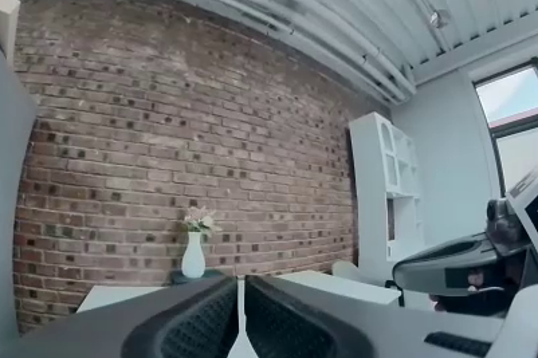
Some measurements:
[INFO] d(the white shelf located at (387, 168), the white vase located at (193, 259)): 1592 millimeters
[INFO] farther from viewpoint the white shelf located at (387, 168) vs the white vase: The white shelf
